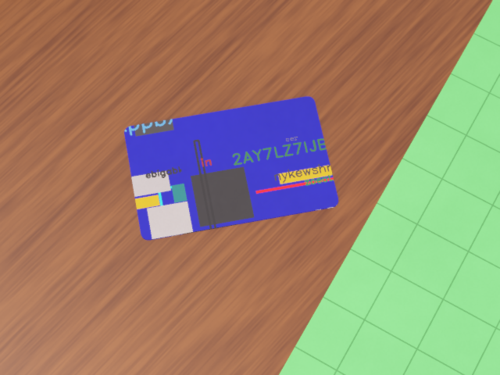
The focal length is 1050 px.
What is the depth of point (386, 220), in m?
0.452
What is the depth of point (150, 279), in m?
0.441
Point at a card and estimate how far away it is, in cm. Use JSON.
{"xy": [229, 168], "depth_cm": 45.9}
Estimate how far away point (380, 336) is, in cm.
43.3
